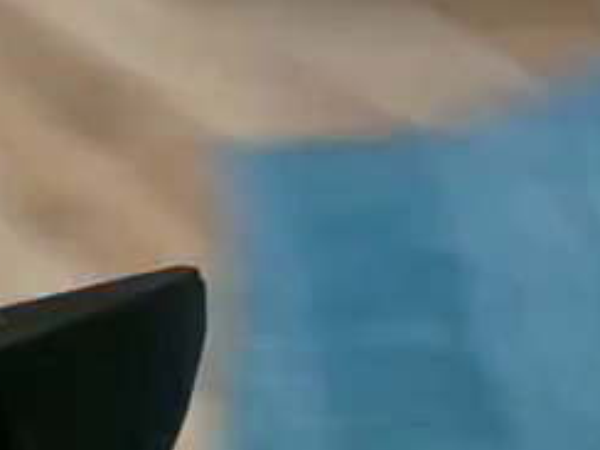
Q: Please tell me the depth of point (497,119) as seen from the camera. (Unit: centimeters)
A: 28.8 cm
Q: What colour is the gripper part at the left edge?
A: The gripper part at the left edge is black.
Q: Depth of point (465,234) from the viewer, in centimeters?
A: 28.5 cm
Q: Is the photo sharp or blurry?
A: Mostly blurry
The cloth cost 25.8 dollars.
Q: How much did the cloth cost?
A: 25.8 dollars
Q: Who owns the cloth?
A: I can't tell from the photo who owns the cloth.
